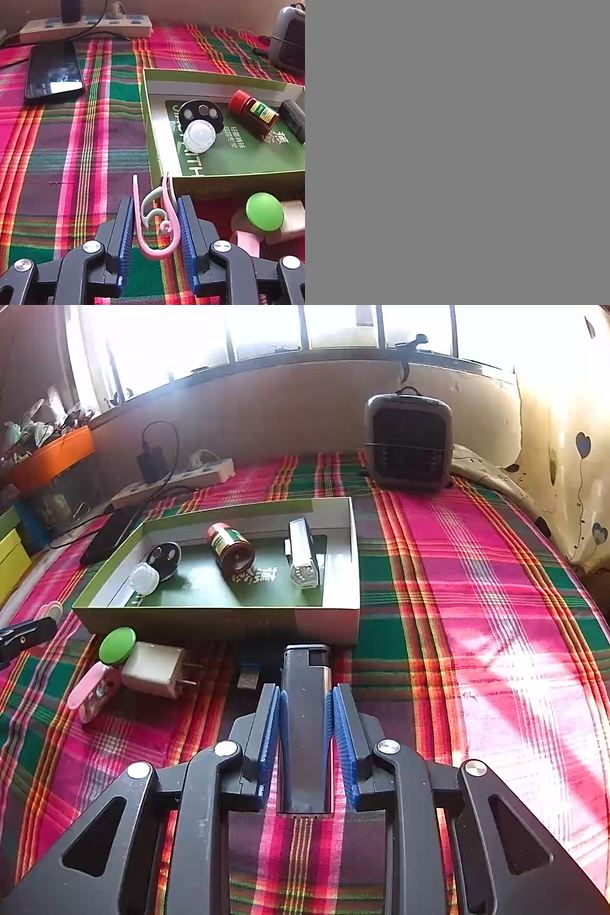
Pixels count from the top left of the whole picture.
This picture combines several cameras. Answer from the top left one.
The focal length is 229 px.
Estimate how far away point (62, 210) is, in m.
0.163
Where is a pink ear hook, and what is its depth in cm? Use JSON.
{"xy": [158, 253], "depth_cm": 11.0}
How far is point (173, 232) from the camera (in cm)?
11.4
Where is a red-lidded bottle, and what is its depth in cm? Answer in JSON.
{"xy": [254, 112], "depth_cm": 23.1}
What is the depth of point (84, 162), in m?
0.196
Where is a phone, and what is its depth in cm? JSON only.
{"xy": [54, 74], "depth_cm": 26.7}
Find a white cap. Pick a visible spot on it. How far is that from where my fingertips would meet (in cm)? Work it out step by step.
Where the fingertips would meet: pixel (153, 203), depth ≈ 13.1 cm
White cap: pixel (200, 135), depth ≈ 20.0 cm
Forward = object depth − fingertip depth = 20.0 − 13.1 = 6.9 cm
Right of the fingertips ≈ 4.2 cm
Down from the fingertips ≈ -4.2 cm
Straight-line distance = √(forward² + right² + down²) = √(6.9² + 4.2² + (-4.2)²) = 9.1 cm
